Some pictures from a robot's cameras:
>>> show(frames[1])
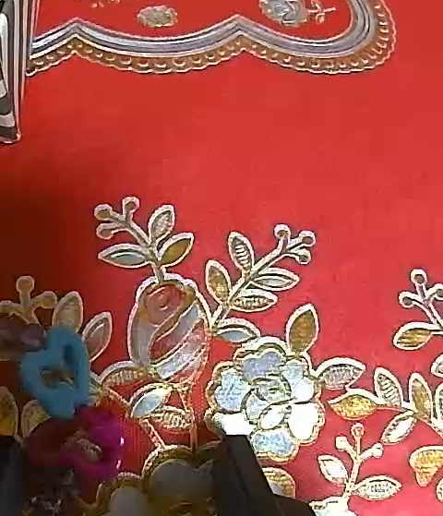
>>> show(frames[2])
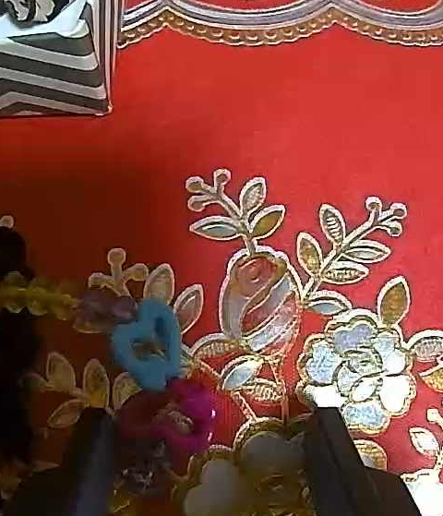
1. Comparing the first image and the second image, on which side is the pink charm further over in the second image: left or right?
right
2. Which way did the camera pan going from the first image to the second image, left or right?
left
